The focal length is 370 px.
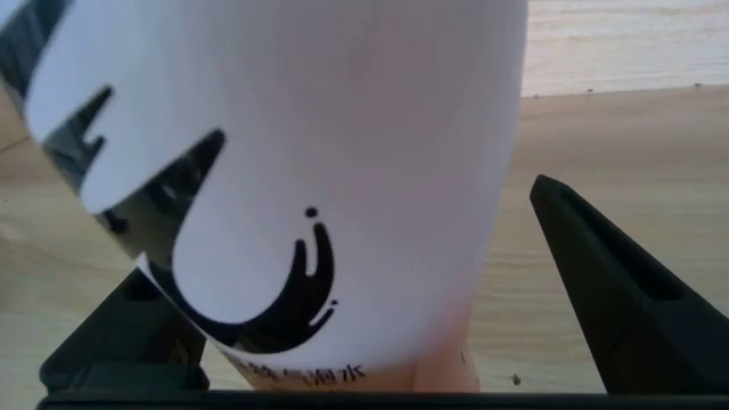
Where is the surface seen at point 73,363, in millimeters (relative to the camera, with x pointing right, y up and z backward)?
(-49, -27, -63)

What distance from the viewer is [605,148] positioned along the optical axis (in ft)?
0.949

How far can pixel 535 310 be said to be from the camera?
0.597 ft

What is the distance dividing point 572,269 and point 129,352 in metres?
0.102

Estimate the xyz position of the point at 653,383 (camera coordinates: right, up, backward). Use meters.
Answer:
(0.056, -0.034, -0.070)

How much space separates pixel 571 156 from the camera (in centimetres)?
28.8

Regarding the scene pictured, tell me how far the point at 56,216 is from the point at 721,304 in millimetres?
473

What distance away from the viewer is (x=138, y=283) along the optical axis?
0.264 feet

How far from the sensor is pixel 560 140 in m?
0.308

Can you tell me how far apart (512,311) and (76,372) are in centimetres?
17.4

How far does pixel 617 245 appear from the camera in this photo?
0.089 metres

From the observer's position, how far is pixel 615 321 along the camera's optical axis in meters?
0.081

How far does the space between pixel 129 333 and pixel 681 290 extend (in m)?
0.110

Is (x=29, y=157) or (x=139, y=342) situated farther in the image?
(x=29, y=157)

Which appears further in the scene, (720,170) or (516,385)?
(720,170)

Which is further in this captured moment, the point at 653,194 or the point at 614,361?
the point at 653,194

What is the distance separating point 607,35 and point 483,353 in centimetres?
30.1

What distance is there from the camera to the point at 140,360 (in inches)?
2.51

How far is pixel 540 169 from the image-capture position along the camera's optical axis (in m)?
0.280

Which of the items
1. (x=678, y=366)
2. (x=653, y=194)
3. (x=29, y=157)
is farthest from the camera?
(x=29, y=157)

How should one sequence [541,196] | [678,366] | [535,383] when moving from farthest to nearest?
[535,383] > [541,196] > [678,366]

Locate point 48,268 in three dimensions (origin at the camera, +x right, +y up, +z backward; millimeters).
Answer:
(-228, -45, -268)

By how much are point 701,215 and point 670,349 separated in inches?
8.46
